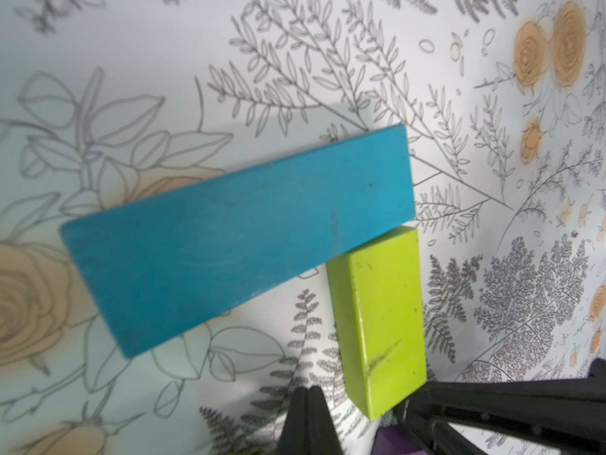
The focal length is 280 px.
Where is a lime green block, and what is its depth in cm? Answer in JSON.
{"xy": [374, 274], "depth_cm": 8.7}
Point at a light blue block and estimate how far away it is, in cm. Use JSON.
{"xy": [175, 256], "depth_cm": 5.9}
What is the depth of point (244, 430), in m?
0.090
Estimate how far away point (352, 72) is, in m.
0.089
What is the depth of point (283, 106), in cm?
8.0
